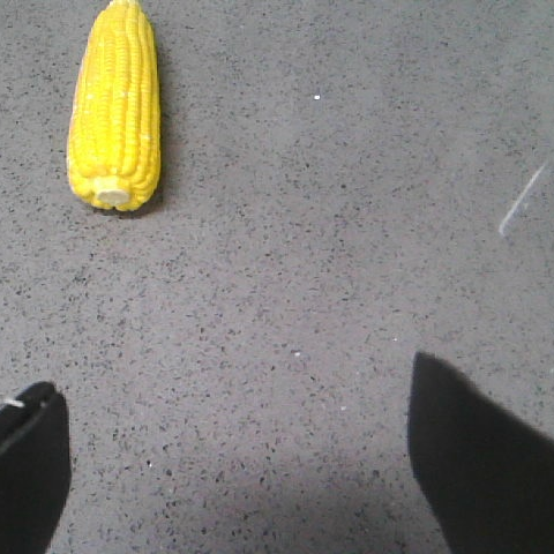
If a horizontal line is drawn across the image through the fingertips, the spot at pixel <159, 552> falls below it.
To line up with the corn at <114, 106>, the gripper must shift left.
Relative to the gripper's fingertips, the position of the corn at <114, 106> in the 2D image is higher.
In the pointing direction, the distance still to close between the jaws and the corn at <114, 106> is 9 in.
